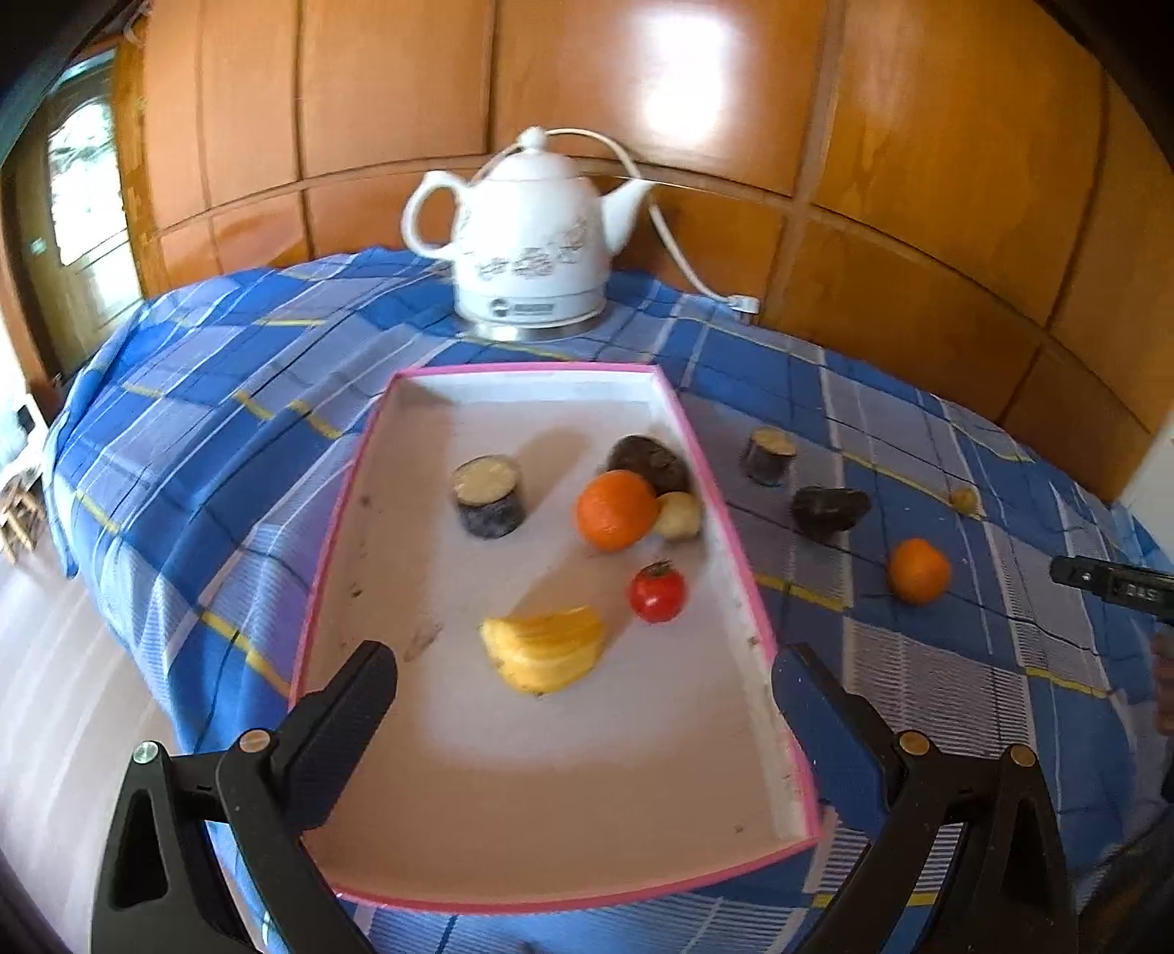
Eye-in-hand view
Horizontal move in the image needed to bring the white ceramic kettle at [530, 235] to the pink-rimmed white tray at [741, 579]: right.
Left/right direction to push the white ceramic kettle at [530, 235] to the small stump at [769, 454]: right.
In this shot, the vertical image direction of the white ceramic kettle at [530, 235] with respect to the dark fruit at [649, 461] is up.
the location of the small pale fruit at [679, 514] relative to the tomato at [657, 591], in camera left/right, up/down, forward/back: 1.6 cm right, 3.3 cm up and 3.4 cm forward
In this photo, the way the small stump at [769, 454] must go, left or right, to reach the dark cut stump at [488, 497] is left.
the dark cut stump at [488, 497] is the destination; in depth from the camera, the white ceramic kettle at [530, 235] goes closer
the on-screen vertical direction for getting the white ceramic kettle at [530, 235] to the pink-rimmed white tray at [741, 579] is down
